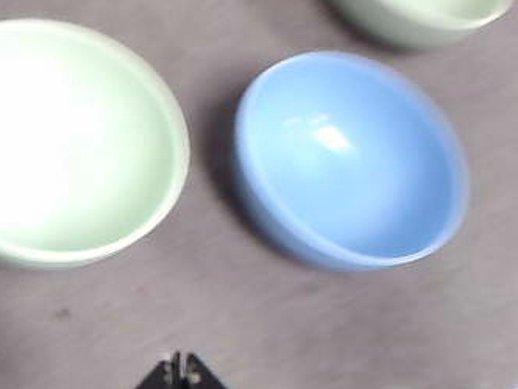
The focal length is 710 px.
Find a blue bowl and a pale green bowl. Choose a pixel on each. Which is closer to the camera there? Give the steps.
Blue bowl: at (350, 158), depth ≈ 45.2 cm
Pale green bowl: at (44, 139), depth ≈ 39.6 cm
Compare the depths: 39.6 < 45.2
Closer: pale green bowl
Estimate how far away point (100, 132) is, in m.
0.400
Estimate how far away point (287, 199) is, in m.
0.429
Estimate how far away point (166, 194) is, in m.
0.355
